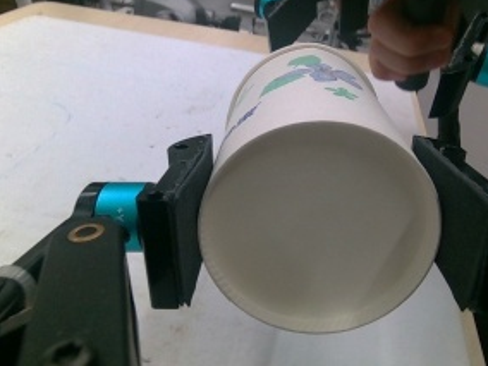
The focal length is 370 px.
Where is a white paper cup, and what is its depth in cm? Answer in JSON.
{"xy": [320, 215], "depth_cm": 8.4}
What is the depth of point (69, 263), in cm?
6.2
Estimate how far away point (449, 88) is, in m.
0.142
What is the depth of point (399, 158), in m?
0.080
